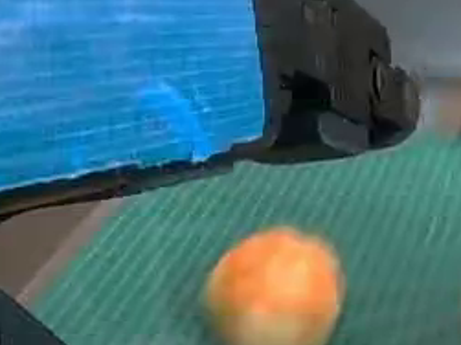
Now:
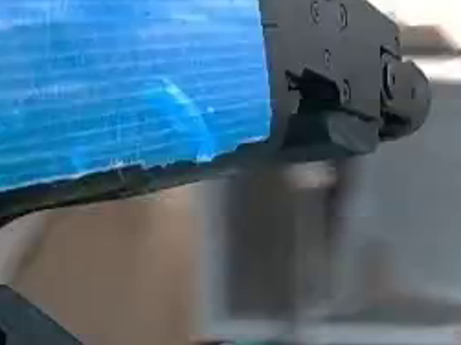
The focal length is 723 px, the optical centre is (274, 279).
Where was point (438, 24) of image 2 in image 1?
out of view
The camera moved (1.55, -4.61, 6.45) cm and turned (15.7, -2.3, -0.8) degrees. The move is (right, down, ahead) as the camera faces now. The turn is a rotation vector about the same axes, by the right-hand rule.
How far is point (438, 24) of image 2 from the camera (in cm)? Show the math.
Match in image 1: out of view, so can't triangulate
Estimated depth ≈ 130.2 cm
